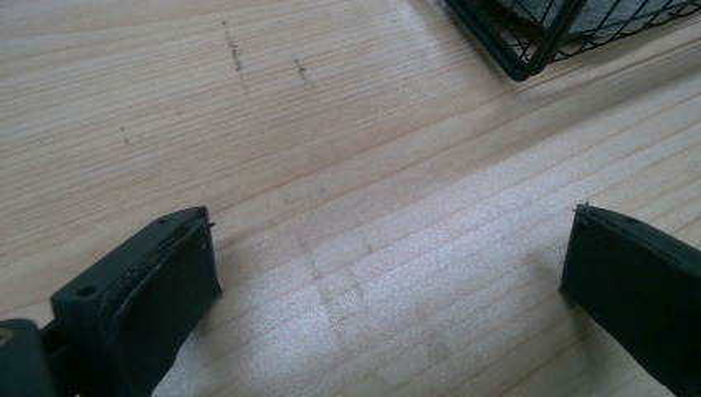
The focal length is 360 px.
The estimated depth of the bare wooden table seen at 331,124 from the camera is 0.123 meters.
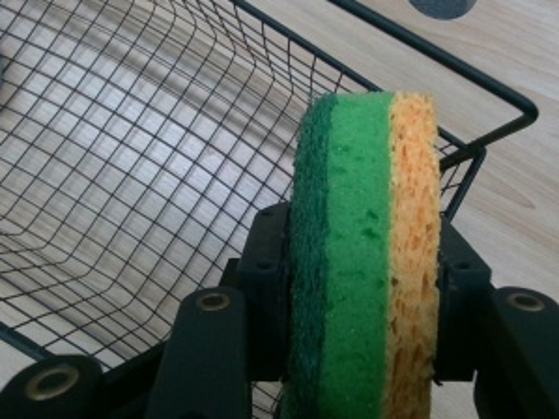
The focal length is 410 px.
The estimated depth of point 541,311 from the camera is 0.065 meters.
